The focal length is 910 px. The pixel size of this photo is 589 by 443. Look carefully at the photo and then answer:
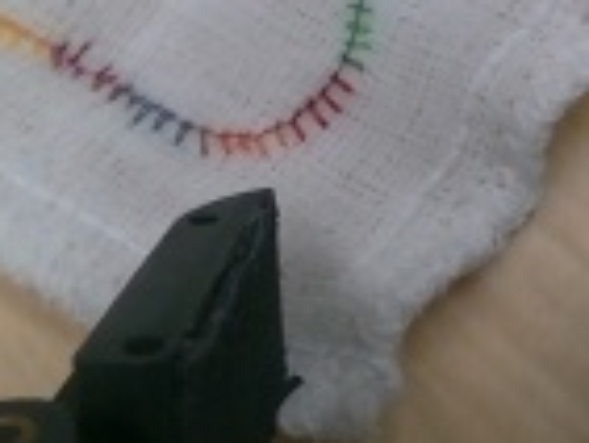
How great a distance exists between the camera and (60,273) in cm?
11.5

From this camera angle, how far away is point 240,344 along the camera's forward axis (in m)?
0.078

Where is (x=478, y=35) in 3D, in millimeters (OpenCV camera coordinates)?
(25, -25, 120)

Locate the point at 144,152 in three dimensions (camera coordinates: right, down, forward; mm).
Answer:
(-19, -9, 121)

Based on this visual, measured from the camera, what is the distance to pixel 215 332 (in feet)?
0.232

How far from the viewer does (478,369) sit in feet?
0.360

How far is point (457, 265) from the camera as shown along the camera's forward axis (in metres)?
0.111

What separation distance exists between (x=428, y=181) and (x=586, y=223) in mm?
23

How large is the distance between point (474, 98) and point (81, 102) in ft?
0.173

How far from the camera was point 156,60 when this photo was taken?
12.8 centimetres

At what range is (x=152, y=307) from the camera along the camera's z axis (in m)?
0.073

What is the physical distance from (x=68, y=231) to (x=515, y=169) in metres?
0.056

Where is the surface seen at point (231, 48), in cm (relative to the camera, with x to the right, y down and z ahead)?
(-0.8, -2.4, 12.7)

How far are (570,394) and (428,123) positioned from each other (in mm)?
38

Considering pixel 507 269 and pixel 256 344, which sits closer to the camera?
pixel 256 344

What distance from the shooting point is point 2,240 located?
0.120 meters

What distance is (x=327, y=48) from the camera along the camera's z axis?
0.124m

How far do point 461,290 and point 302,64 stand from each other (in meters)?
0.038
